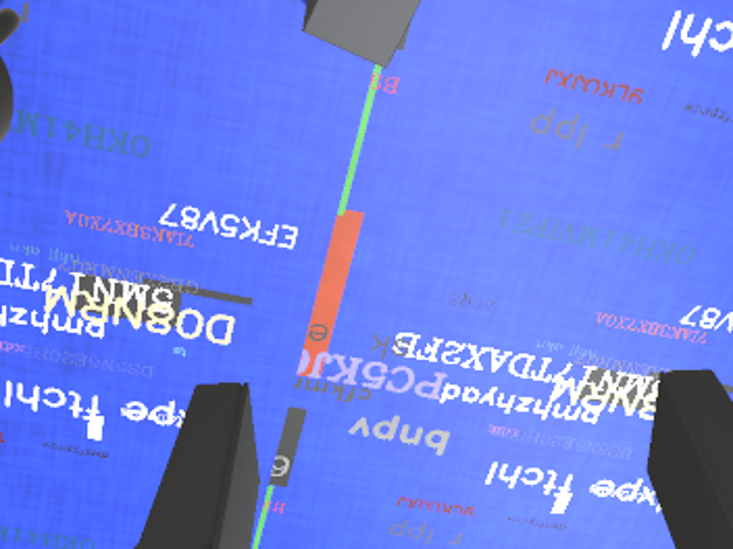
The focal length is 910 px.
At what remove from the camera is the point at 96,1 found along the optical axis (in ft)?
1.295

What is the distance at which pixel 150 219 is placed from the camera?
17.98 inches

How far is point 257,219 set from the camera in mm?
458

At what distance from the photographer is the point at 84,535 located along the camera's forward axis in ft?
1.902

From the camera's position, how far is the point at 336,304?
487 mm

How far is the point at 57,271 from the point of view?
47.3 cm

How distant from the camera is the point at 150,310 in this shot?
0.487 meters

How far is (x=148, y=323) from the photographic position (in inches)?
19.37

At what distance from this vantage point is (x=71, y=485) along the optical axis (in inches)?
21.90
